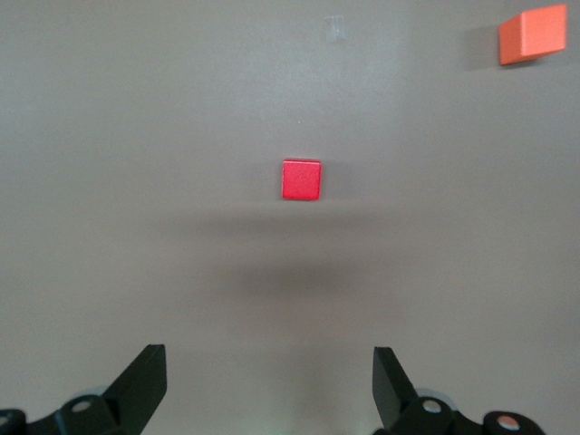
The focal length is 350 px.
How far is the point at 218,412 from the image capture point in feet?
1.918

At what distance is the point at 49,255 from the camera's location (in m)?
0.527

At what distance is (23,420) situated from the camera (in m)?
0.098

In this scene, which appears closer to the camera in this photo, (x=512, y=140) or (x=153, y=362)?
(x=153, y=362)

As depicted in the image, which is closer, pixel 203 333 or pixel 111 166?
pixel 111 166

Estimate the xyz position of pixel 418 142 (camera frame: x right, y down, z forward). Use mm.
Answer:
(172, -108, 481)

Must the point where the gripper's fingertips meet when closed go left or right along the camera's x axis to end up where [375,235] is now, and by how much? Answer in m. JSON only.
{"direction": "right", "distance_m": 0.131}

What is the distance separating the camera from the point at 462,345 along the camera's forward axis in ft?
1.799

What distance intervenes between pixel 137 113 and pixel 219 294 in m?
0.284

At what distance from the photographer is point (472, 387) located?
56.5cm

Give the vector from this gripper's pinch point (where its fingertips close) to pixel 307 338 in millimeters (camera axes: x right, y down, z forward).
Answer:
(34, 121, 386)

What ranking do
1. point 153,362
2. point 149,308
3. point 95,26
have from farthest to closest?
1. point 149,308
2. point 95,26
3. point 153,362

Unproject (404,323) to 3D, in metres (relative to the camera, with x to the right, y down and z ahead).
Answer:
(0.173, 0.157, 0.541)

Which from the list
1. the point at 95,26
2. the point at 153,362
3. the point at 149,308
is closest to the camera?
the point at 153,362

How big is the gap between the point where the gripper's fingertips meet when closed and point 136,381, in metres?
0.062

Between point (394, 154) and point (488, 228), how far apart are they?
0.177 metres

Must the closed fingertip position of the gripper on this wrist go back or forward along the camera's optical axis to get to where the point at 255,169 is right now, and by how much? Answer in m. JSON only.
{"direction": "forward", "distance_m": 0.329}

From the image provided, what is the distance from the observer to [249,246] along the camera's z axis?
519 mm

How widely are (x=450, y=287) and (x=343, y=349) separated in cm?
19.0

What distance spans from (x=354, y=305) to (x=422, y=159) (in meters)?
0.237

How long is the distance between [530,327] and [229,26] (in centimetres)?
62.0

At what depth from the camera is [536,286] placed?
1.722ft

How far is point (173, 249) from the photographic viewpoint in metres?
0.521

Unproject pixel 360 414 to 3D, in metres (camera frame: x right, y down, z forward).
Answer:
(0.112, 0.321, 0.580)

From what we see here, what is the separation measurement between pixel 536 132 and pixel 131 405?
556 mm

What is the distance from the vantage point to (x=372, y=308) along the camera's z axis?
53.7 cm
